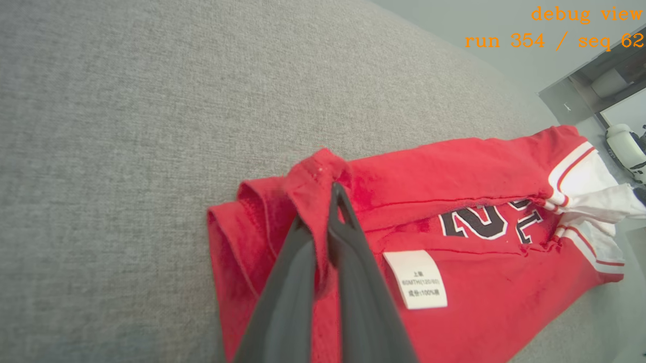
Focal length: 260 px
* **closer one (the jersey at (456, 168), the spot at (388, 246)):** the spot at (388, 246)
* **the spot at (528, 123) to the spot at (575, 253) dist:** 0.220 metres
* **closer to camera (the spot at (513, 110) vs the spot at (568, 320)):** the spot at (568, 320)
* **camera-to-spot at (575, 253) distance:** 0.243 metres
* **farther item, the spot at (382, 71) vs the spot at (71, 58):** the spot at (382, 71)
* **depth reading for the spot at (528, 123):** 0.384 metres
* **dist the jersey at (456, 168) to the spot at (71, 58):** 0.233 metres
